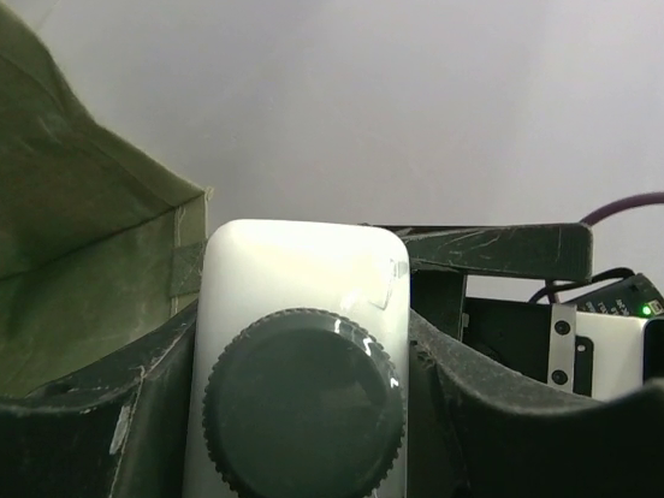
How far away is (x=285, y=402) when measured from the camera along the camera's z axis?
0.267 feet

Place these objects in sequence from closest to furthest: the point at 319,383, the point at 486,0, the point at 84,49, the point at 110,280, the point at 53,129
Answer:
the point at 319,383 → the point at 53,129 → the point at 110,280 → the point at 486,0 → the point at 84,49

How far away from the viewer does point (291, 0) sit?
2.020 feet

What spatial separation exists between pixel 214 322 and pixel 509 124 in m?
0.648

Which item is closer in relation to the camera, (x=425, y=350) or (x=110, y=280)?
(x=425, y=350)

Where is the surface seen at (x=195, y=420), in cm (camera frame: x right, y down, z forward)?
(-2.8, 3.5, 9.5)

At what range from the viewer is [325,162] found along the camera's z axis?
0.718m

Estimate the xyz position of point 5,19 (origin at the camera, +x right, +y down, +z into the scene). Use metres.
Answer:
(-0.170, -0.119, 0.231)

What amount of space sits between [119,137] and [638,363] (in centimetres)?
29.4

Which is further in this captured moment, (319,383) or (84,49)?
(84,49)

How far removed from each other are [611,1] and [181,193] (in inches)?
21.96

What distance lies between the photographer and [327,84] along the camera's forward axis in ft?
2.177

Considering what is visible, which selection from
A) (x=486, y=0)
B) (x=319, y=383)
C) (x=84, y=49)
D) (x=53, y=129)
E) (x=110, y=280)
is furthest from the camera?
(x=84, y=49)

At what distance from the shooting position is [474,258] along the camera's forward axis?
0.630 feet

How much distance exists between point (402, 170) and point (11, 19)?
1.813 feet

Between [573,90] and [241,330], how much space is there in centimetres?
66.1

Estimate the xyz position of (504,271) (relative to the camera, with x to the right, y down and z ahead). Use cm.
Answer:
(6.9, 0.9, 19.2)

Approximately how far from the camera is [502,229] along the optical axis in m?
0.195

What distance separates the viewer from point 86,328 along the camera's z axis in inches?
13.85

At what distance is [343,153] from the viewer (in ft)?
2.324

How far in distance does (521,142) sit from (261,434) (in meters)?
0.672

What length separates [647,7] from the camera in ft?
1.842

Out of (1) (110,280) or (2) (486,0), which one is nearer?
(1) (110,280)
